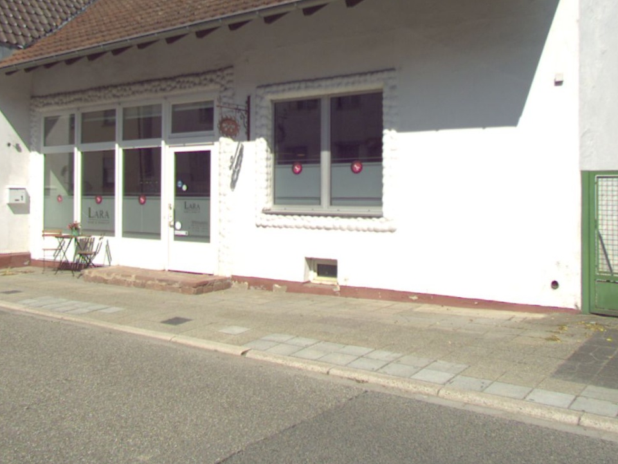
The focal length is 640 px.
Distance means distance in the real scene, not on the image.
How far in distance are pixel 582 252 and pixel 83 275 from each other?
7.85 m

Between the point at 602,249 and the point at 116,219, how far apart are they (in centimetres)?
795

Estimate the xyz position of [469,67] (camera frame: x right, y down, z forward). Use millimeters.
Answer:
(2003, -2011, 8122)

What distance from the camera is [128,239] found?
11.6 m

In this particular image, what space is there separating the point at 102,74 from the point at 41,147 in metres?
2.31

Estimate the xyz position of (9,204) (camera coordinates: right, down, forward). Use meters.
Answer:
(-6.19, -0.53, 12.80)

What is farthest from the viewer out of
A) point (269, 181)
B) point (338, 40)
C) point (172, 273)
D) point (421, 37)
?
point (172, 273)

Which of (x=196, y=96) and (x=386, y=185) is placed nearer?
(x=386, y=185)

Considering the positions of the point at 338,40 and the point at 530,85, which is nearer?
the point at 530,85

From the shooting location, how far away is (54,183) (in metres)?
13.5

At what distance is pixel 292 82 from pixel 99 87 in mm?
4475

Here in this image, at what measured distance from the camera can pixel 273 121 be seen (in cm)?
993

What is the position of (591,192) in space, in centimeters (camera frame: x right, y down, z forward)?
(317, -45, 750)

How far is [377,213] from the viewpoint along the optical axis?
355 inches

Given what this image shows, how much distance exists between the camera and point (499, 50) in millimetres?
7897

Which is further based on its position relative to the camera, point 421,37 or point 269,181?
point 269,181

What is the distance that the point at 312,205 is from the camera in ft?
31.5

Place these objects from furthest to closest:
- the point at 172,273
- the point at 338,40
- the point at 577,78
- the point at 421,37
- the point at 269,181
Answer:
the point at 172,273 > the point at 269,181 > the point at 338,40 > the point at 421,37 > the point at 577,78

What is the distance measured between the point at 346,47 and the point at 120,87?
4.67 m

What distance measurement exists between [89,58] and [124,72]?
94 centimetres

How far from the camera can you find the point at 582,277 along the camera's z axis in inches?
300

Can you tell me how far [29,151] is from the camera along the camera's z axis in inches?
513

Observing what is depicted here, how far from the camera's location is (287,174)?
387 inches
